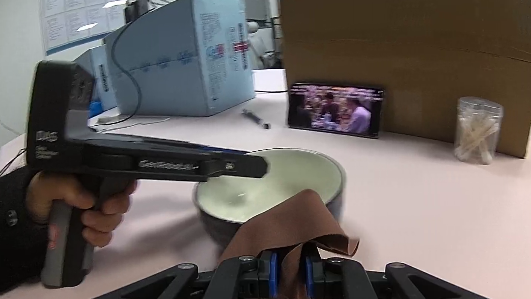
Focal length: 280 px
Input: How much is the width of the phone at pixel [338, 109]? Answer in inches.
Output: Around 3.0 inches across.
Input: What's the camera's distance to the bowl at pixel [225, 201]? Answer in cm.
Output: It's 22.9 centimetres away.
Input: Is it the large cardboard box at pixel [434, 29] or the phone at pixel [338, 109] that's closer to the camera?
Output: the large cardboard box
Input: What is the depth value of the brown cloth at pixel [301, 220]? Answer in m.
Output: Close to 0.122 metres.
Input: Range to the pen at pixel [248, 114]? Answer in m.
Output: About 0.561 metres.
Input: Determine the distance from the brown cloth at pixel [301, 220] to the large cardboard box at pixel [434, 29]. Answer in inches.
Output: It's about 13.7 inches.
